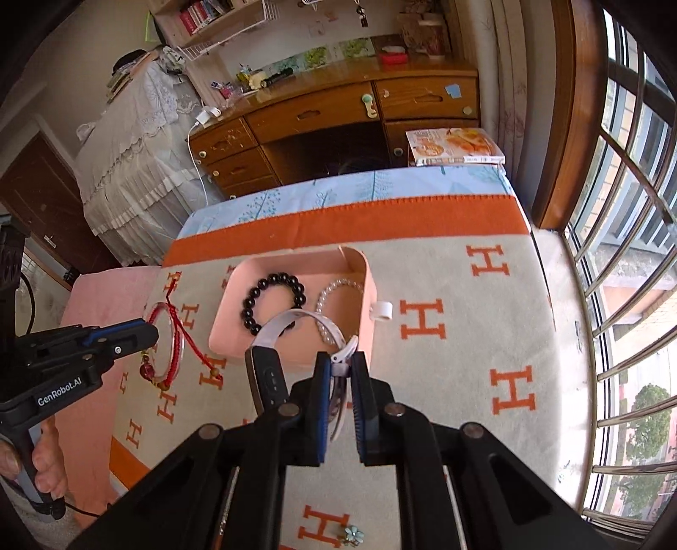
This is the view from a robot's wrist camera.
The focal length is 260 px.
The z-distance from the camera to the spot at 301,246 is thirty-six centimetres.
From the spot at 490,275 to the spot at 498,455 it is twenty-five centimetres.
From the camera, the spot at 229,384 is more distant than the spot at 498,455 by twenty-three centimetres.
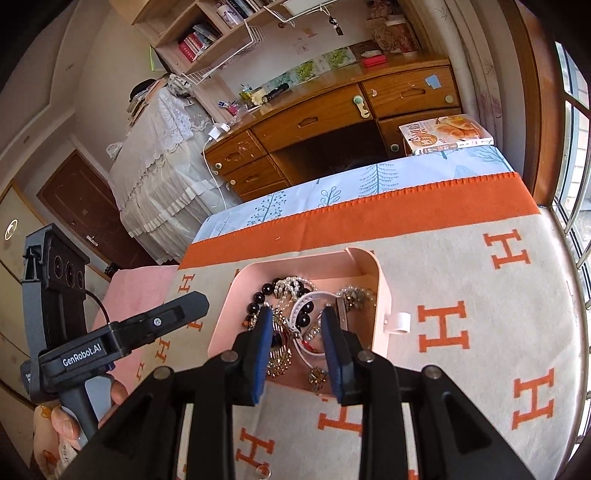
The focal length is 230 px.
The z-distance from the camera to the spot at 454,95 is forty-seven centimetres.
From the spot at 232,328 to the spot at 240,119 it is one hundred fifteen centimetres.
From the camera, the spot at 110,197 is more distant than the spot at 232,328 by two hundred ten centimetres.
